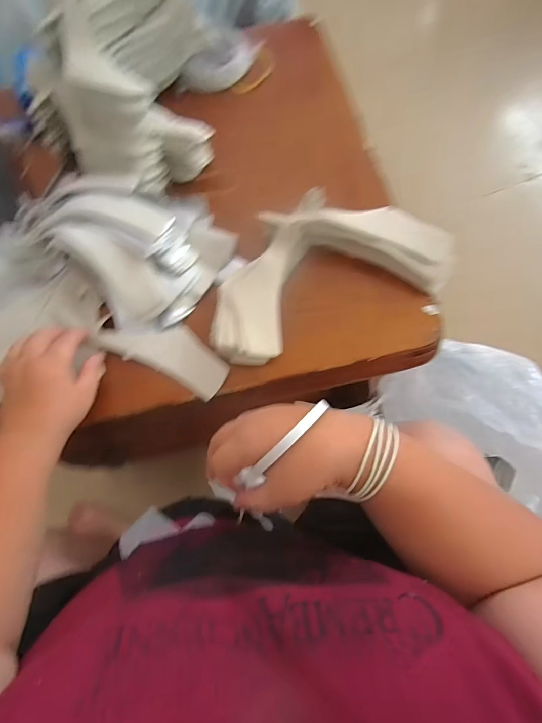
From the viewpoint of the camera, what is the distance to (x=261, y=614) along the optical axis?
0.721 ft

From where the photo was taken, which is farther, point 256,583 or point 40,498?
point 40,498

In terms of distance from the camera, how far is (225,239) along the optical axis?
1.557 feet

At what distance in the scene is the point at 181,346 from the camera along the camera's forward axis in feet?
1.39

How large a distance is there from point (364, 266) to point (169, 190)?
0.951ft

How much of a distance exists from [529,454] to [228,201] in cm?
54.6

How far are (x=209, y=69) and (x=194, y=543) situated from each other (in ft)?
2.09

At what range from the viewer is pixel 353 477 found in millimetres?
264

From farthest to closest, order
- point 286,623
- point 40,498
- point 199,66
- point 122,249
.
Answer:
1. point 199,66
2. point 122,249
3. point 40,498
4. point 286,623

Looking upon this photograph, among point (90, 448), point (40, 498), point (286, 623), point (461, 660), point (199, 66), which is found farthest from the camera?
point (90, 448)

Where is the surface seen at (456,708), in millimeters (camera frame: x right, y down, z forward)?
(86, 161, 168)

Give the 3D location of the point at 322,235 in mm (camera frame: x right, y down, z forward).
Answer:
(62, -155, 443)

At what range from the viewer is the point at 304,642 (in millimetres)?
204

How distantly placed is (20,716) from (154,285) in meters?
0.36

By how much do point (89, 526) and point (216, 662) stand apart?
660mm

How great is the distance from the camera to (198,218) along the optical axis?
19.21 inches

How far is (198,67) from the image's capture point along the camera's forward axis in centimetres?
55.1

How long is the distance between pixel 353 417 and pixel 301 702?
17.2 centimetres

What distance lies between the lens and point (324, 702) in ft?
0.57

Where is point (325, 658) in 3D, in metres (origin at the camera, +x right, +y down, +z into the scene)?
(0.029, 0.160, 0.194)

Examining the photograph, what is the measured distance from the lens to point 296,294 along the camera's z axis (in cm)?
44.4

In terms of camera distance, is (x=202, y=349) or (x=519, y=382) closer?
(x=202, y=349)

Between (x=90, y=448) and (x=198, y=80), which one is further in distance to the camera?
(x=90, y=448)
